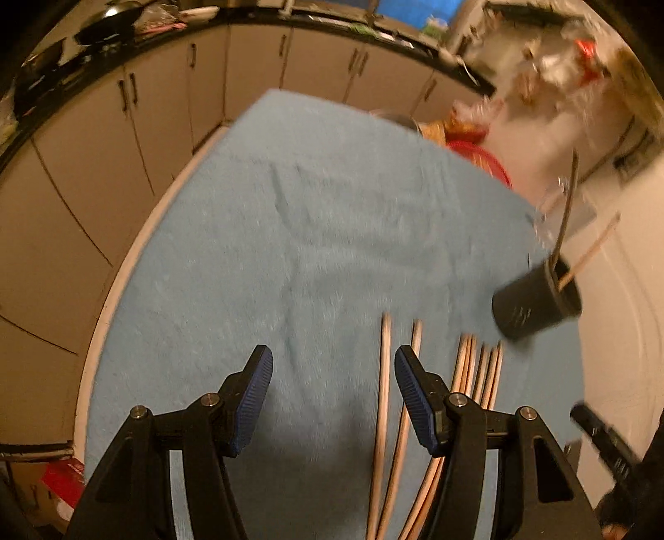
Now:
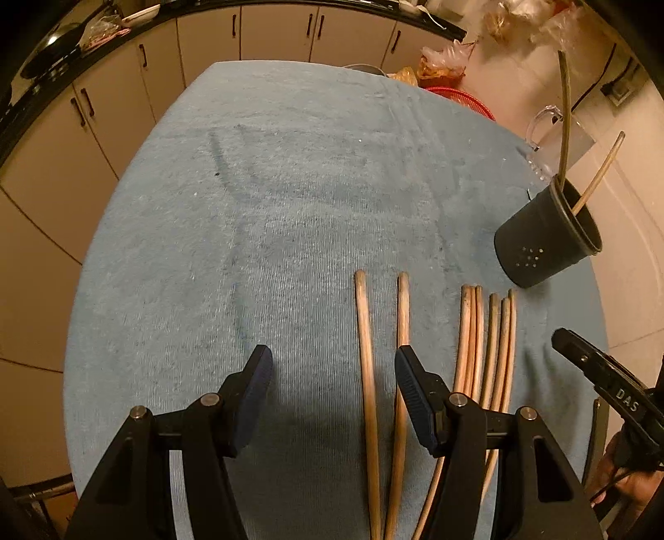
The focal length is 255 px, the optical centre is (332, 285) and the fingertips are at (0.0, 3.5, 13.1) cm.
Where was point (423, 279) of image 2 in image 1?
[432, 326]
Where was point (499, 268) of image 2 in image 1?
[492, 323]
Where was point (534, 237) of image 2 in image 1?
[525, 301]
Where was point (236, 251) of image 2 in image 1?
[291, 281]
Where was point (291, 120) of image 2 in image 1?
[340, 169]
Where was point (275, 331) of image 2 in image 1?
[317, 353]
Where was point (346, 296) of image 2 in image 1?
[374, 333]
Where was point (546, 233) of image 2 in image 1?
[535, 300]
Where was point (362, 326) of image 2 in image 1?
[384, 360]
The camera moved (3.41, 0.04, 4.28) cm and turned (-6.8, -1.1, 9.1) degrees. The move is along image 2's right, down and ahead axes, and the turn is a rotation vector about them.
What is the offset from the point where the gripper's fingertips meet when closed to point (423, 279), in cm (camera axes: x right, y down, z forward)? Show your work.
In image 1: (432, 326)
Lens distortion: too large to triangulate
Estimated depth ≈ 18.8 cm
Right of the camera ≈ 7.0 cm
Down from the camera ≈ -0.5 cm
Offset = (right, down, depth) - fingertips = (7.0, -0.5, 18.8) - (0.0, 3.5, 13.1) = (7.0, -4.0, 5.7) cm
Between the fingers? no
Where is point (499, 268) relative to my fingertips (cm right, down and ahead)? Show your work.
In image 1: (492, 323)
Lens distortion: too large to triangulate
Estimated depth ≈ 21.2 cm
Right of the camera ≈ 16.4 cm
Down from the camera ≈ -1.6 cm
Offset = (right, down, depth) - fingertips = (16.4, -1.6, 21.2) - (0.0, 3.5, 13.1) = (16.4, -5.1, 8.1) cm
Between the fingers? no
